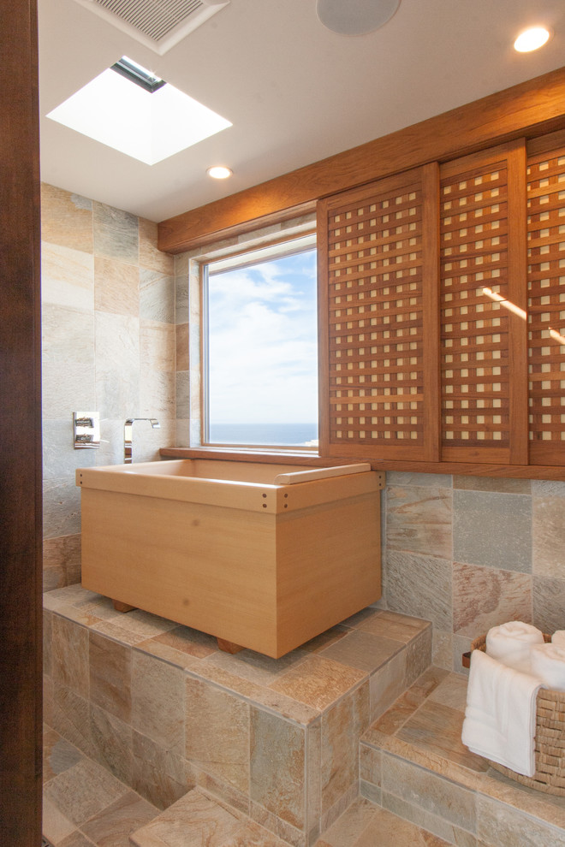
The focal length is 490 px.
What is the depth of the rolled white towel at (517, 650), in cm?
142.2
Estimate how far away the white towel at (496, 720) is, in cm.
128.6
